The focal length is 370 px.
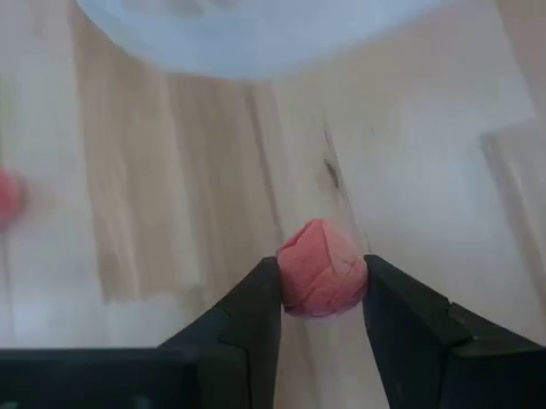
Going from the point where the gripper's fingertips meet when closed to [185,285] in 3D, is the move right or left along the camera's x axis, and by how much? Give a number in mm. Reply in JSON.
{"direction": "left", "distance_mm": 48}

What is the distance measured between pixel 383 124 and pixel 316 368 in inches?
3.62

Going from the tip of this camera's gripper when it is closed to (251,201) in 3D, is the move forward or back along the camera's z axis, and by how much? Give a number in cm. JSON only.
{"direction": "forward", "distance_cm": 3.5}

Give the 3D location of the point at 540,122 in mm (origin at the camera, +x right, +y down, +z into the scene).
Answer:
(93, -29, 124)

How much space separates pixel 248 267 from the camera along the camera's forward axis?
0.14 meters

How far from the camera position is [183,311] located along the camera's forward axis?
143 mm

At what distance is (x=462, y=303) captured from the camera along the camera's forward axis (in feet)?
0.40

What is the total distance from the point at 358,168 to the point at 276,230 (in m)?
0.04

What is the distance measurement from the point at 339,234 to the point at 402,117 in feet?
0.20

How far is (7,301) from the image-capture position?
0.16 meters

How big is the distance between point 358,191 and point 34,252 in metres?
0.14

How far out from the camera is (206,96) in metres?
0.16

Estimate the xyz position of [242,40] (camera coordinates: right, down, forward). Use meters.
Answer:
(-0.012, -0.069, 0.155)

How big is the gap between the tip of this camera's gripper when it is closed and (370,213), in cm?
3.6

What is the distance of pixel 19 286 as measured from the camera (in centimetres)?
16.2

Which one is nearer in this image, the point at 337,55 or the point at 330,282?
the point at 330,282

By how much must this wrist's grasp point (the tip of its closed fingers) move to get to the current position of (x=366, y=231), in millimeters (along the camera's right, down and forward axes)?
(20, -10, 24)

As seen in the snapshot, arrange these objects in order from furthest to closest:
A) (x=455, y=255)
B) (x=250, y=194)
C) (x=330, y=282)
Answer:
1. (x=250, y=194)
2. (x=455, y=255)
3. (x=330, y=282)

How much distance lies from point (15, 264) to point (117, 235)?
2.03 inches

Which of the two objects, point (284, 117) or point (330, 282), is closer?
point (330, 282)

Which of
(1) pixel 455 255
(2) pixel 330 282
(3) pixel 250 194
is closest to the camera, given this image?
(2) pixel 330 282

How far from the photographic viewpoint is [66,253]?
160 millimetres

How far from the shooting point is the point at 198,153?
15.3 cm

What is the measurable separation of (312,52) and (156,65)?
69mm

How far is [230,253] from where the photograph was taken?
14.3 cm

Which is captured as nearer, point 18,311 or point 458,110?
point 458,110

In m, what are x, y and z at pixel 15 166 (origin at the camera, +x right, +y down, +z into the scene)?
(-0.119, -0.018, 0.174)
